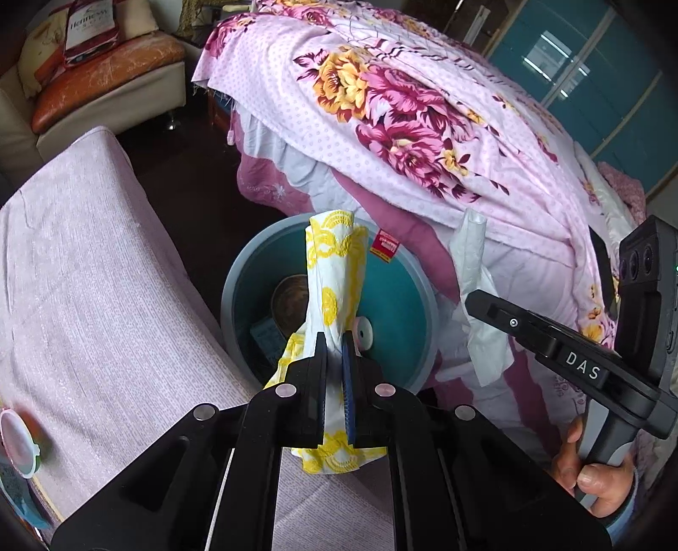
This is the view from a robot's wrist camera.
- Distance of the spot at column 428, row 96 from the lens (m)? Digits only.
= 0.27
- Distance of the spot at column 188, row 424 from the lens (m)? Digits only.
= 0.06
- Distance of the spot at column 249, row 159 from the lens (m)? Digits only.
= 0.49
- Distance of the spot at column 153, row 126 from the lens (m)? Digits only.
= 0.84
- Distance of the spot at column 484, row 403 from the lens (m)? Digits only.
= 0.41
